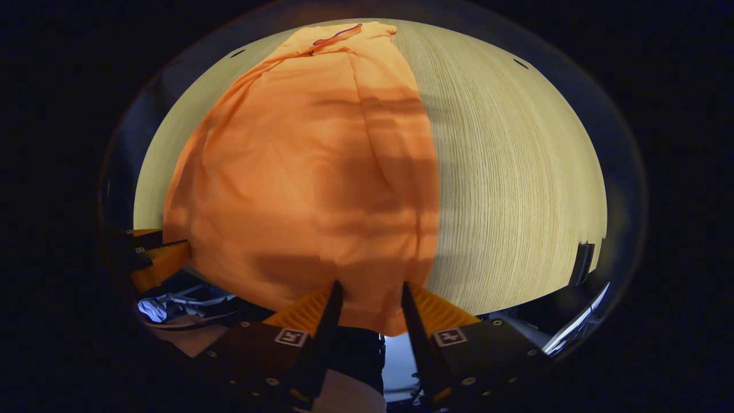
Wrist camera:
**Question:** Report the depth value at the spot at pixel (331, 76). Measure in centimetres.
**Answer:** 14.5

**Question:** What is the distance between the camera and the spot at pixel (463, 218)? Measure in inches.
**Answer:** 5.2

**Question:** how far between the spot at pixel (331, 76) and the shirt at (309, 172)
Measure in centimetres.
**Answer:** 13.0

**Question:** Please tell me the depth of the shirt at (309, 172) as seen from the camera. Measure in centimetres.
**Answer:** 13.8

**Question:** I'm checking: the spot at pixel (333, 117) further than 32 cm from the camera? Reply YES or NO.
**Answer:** NO

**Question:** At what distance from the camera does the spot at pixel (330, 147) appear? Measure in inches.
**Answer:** 5.4

